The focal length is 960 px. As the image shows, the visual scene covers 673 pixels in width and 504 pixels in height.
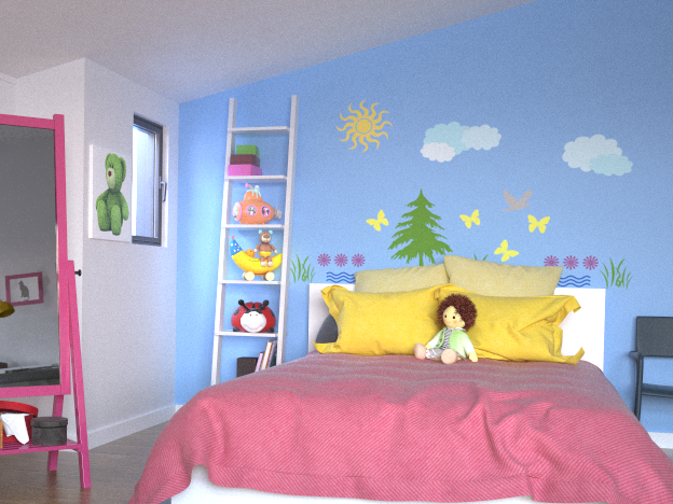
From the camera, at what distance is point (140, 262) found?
16.5ft

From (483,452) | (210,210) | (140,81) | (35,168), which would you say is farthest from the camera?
(210,210)

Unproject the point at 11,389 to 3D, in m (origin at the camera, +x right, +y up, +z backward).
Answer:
(-1.26, -0.53, -3.59)

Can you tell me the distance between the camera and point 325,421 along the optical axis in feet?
10.4

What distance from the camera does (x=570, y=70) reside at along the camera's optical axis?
16.9ft

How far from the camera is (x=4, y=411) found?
360 cm

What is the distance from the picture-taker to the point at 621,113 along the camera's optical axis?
5091 millimetres

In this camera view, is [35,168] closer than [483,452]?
No

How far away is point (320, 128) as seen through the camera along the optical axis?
541 cm

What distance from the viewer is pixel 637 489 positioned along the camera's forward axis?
287 cm

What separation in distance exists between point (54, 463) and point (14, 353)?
0.58 metres

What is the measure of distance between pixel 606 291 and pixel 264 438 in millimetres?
2538

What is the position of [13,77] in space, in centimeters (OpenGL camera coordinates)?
(-152, 83, -444)

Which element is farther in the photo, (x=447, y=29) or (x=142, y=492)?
(x=447, y=29)

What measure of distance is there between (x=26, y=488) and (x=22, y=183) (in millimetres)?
1199

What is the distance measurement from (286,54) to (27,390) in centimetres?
236

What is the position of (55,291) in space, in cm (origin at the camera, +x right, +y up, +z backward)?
(-113, -16, -375)

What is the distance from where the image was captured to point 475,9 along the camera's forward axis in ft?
16.7

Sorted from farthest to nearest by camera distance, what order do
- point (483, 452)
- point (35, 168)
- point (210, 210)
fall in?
point (210, 210)
point (35, 168)
point (483, 452)

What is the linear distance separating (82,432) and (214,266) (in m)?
1.98

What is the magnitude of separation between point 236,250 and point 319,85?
1.05 m

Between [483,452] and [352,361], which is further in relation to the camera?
[352,361]

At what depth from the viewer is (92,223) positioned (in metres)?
4.44
